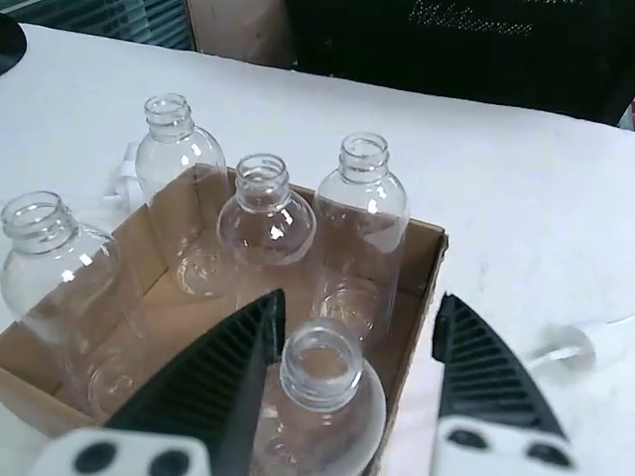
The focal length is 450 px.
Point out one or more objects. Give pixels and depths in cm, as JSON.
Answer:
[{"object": "cardboard box", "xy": [426, 260], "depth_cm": 24.5}]

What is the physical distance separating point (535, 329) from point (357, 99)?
28.3cm

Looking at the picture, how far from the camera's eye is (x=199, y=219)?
0.739ft

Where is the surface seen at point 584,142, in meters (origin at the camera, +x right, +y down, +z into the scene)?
(0.225, -0.083, 0.390)

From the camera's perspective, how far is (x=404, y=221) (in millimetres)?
201

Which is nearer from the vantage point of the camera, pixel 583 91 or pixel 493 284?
pixel 493 284

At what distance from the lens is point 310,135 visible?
40.0 cm

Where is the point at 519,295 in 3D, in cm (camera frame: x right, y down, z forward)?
(11.7, 3.4, 27.1)

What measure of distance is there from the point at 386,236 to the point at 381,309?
2.10 inches

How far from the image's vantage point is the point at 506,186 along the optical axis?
1.136ft

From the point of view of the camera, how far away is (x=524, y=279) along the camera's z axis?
0.920ft

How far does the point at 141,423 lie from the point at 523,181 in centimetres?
33.8

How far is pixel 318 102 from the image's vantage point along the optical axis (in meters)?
0.44

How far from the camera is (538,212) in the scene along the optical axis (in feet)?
1.07

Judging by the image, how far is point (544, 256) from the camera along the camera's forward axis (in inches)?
11.58

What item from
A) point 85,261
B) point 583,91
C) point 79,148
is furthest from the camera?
point 583,91

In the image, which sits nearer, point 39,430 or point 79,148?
point 39,430

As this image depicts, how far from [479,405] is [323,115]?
0.37 m
